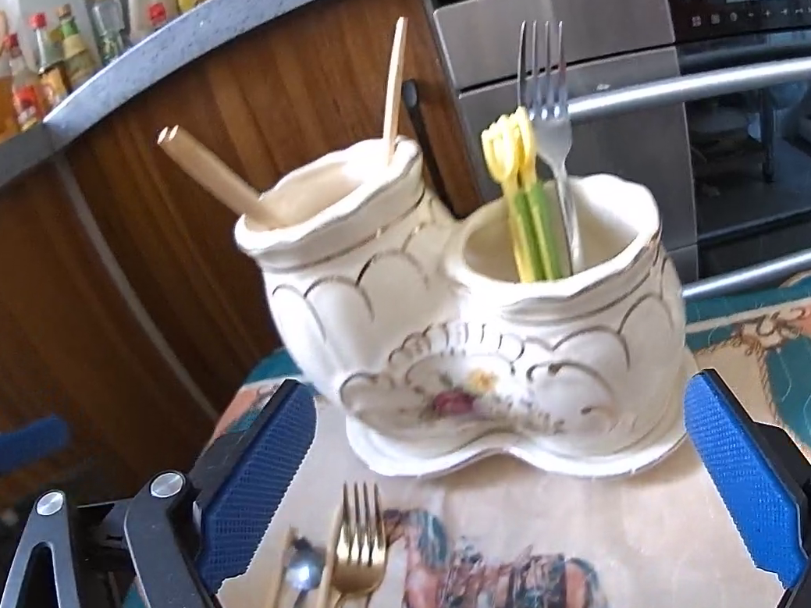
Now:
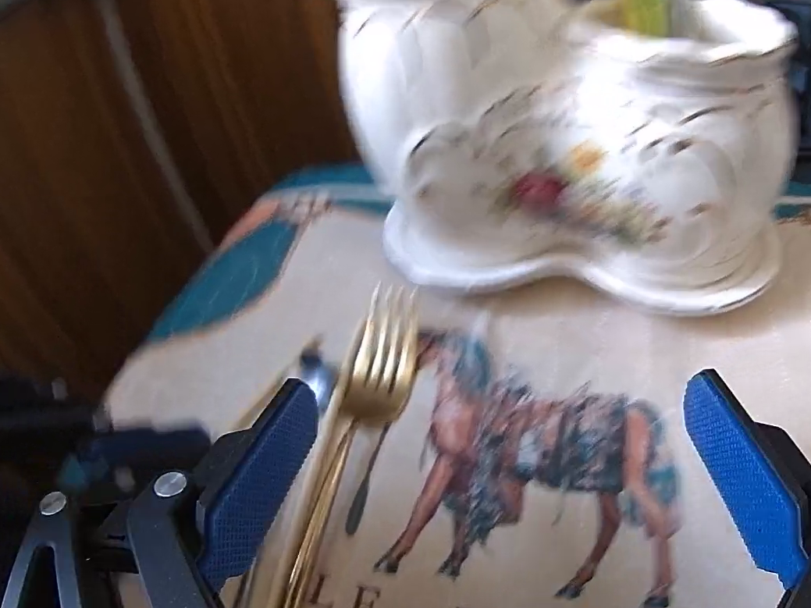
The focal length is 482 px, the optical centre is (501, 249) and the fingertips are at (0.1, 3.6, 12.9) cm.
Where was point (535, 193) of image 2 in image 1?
[452, 406]
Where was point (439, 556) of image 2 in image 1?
out of view
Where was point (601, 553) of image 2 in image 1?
out of view
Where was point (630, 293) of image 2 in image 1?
[553, 468]
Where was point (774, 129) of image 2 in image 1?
[646, 327]
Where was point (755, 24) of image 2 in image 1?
[632, 201]
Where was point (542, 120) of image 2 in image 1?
[440, 352]
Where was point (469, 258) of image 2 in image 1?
[416, 451]
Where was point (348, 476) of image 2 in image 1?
out of view
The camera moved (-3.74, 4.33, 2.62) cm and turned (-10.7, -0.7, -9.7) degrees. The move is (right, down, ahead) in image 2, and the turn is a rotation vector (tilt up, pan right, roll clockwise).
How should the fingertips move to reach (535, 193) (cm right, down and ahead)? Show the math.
Match in image 1: (452, 406)
Lens distortion: small
With the camera's turn undone = (452, 406) rotated by (10.7, 0.7, 9.7) degrees = (442, 302)
Disparity in y = 302 - 193 = 109 px
Pixels from centre = 302 - 249 = 53 px
Depth = (focal length × move down - pixels from centre × move ahead) / disparity = (482 × 4.33 - 53 × 2.62) / 109 = (2087.06 - 138.86) / 109 = 1948.2 / 109 = 17.9 cm
Right of the camera = (x - centre x) × depth / focal length = (535 - 501) × 17.9 / 482 = 1.3 cm
Down from the camera = (y - centre y) × depth / focal length = (193 - 249) × 17.9 / 482 = -2.1 cm
Offset = (right, down, depth) - fingertips = (1.3, -2.1, 17.9) - (0.1, 3.6, 12.9) = (1.2, -5.7, 5.0) cm
Would closing now pinch that exact spot? no
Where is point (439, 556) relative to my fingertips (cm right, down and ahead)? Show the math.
Match in image 1: out of view, so can't triangulate
Estimated depth ≈ 13.2 cm
Right of the camera ≈ -2.0 cm
Down from the camera ≈ 9.9 cm
Offset = (right, down, depth) - fingertips = (-2.0, 9.9, 13.2) - (0.1, 3.6, 12.9) = (-2.1, 6.3, 0.3) cm
Would closing now pinch that exact spot? no
